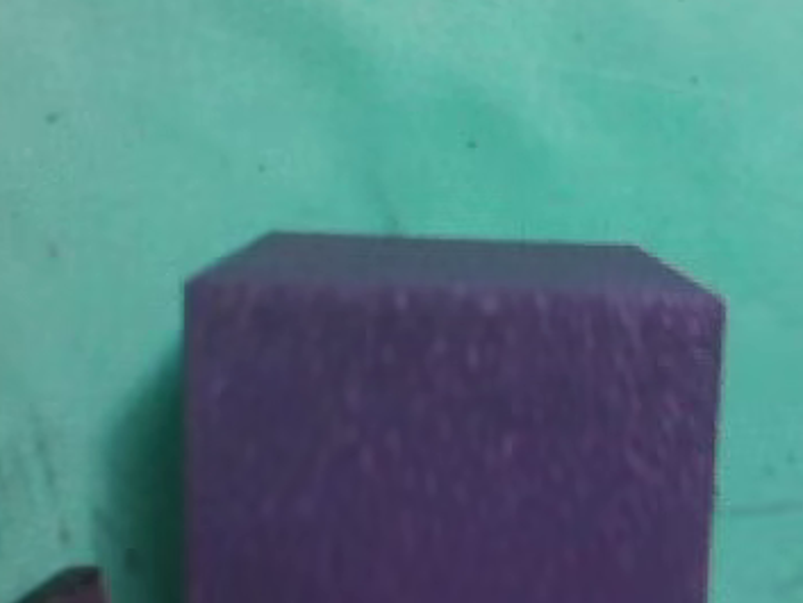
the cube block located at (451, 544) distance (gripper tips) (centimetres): 0.6
